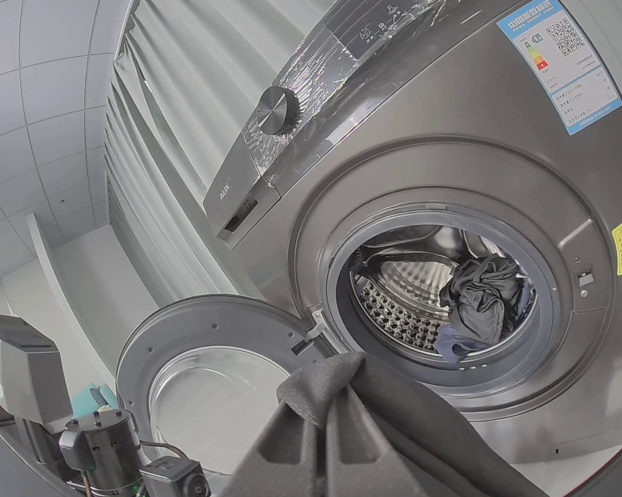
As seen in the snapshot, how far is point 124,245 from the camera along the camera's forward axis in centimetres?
332.6

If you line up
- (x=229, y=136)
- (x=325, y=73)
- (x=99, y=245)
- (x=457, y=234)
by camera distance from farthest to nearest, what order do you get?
(x=99, y=245), (x=229, y=136), (x=457, y=234), (x=325, y=73)

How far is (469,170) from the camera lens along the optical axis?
18.9 cm

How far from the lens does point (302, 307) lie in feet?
1.43

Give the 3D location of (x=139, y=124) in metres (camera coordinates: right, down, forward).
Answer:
(-1.251, -0.899, 1.354)

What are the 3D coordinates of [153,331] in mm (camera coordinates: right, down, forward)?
(-271, 143, 346)

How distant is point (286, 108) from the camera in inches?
9.43

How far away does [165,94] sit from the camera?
120.5cm

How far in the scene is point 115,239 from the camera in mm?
3405

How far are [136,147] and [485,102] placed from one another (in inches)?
82.29

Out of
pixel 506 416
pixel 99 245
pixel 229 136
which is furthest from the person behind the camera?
pixel 99 245

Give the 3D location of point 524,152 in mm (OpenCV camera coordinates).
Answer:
(183, -83, 148)

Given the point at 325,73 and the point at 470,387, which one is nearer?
the point at 325,73

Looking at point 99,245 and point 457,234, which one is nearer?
point 457,234

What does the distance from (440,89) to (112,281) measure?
451.2 cm

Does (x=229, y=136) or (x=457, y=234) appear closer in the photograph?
(x=457, y=234)

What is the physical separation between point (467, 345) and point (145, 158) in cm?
202.9

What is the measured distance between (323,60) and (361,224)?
0.628ft

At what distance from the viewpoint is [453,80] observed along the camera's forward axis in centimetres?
15.5

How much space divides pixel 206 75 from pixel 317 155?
3.931ft

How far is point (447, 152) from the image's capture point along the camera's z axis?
0.19 metres

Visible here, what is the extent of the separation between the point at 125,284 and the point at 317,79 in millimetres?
4330

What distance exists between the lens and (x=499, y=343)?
0.31 meters
